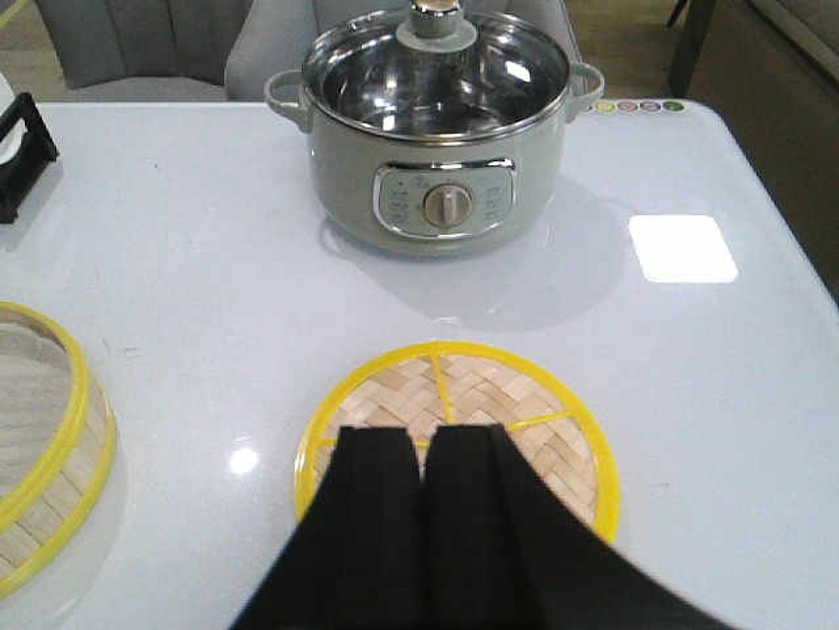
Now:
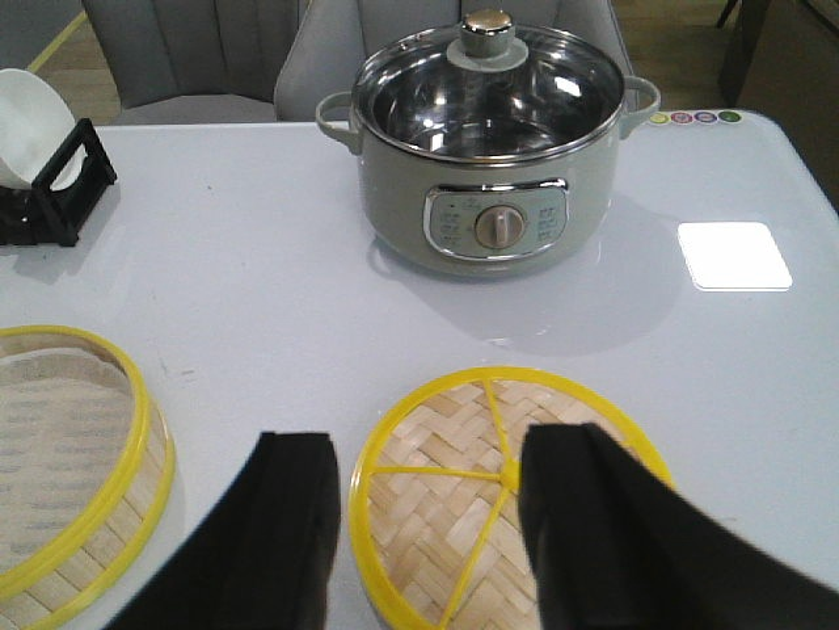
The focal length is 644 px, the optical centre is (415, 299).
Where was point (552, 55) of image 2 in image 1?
[500, 39]
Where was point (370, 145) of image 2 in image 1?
[319, 122]
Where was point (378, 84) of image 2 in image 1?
[328, 63]
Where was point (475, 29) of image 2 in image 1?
[424, 10]
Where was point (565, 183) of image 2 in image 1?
[512, 163]
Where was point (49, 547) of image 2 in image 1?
out of view
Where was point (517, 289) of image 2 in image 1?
[465, 269]
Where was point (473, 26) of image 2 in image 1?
[423, 7]
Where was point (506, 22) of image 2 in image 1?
[455, 4]
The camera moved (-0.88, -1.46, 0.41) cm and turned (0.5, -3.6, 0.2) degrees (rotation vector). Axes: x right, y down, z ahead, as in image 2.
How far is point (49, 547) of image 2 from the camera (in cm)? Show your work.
Same point in image 1: out of view, so can't triangulate
Depth by eye ~ 36.6 cm
